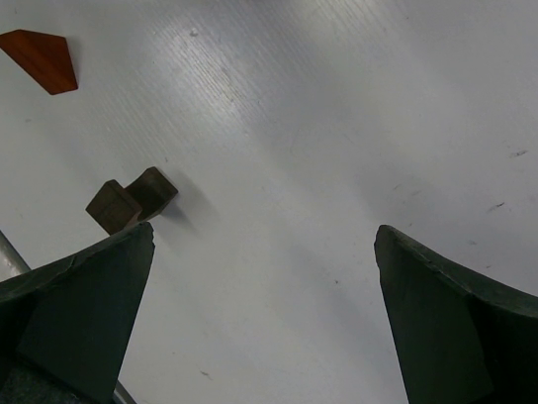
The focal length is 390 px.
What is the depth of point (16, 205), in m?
0.364
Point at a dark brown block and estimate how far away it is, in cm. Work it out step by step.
Location: (42, 54)
Endpoints: (27, 71), (59, 36)
Span in the image = √((59 − 27)² + (71 − 36)²) = 47 px
Physical span ≈ 3.7 cm
Distance = focal length × physical span / span in the image = 390 × 3.7 / 47 = 30.7 cm
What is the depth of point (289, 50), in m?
0.268
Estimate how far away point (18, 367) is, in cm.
7.4
